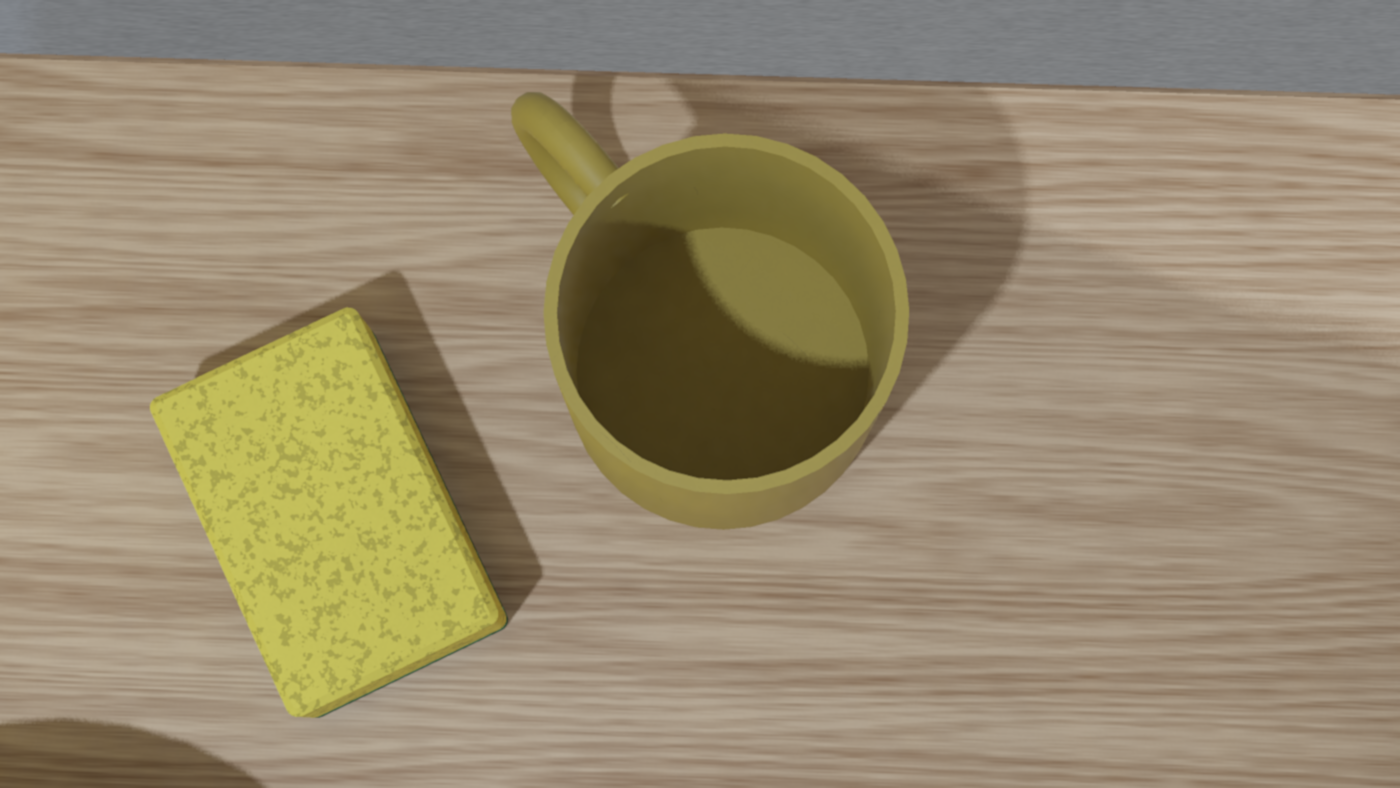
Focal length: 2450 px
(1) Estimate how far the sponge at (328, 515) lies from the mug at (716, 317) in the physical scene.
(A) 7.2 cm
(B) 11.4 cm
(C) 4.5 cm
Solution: B
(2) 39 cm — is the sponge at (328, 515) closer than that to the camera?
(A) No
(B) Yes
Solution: A
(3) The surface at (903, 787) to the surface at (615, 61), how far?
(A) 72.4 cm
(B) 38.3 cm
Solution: A
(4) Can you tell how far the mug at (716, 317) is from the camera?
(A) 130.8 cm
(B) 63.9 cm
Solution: B
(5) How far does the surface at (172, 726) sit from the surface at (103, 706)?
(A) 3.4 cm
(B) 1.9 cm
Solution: B
